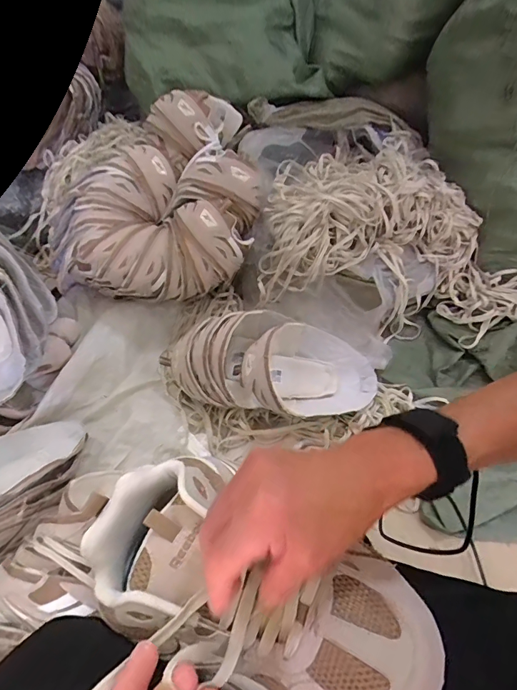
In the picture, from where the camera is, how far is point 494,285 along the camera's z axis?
0.843 meters

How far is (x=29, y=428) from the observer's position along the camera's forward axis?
684mm

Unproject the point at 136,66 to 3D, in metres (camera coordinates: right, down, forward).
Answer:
(-0.297, -0.679, 0.971)

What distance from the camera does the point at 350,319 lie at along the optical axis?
82.2cm

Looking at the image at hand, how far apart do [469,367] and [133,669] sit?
30.77 inches

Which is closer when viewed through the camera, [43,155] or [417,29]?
[417,29]

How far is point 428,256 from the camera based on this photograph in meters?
0.835

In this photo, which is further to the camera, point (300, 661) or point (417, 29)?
point (417, 29)

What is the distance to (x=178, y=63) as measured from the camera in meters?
0.948

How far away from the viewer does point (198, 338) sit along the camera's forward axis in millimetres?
695

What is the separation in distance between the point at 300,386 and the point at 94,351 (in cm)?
39.2

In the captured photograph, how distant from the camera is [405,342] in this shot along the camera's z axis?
2.822ft

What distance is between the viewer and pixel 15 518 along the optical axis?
1.773 ft

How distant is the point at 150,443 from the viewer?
710 mm

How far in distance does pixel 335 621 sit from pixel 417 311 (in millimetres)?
753

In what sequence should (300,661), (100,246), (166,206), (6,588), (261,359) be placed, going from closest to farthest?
(300,661)
(6,588)
(261,359)
(100,246)
(166,206)

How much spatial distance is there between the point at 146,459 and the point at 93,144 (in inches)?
28.19

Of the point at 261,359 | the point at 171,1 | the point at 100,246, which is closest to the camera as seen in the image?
the point at 261,359

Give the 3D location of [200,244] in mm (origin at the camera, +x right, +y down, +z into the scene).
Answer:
(-104, -179, 710)

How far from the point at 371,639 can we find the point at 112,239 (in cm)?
68.0

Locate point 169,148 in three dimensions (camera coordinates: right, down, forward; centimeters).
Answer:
(-17.5, -38.7, 78.3)

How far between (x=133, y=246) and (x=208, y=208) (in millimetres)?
153

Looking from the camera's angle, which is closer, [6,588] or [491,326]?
[6,588]
